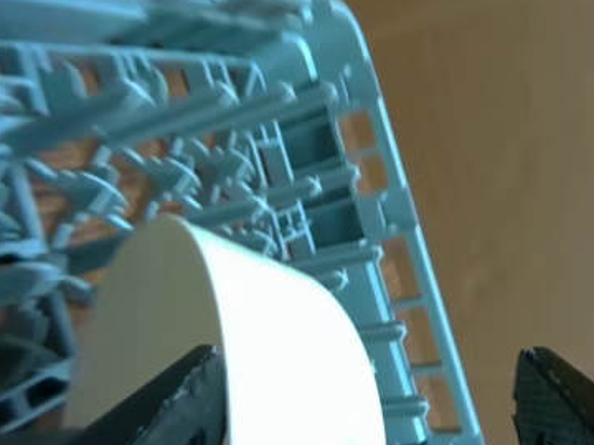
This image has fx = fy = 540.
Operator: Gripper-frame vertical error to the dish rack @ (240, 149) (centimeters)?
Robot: The gripper should go 5.1 cm down.
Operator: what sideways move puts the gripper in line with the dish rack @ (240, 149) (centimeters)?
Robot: Should be 8.3 cm to the left.
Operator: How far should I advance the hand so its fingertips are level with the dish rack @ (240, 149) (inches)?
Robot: 9.5 in.
